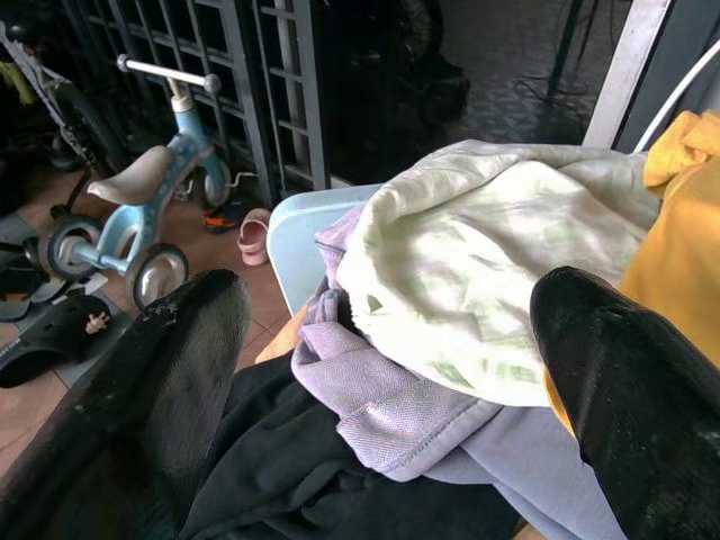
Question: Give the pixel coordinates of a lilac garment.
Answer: 394,415

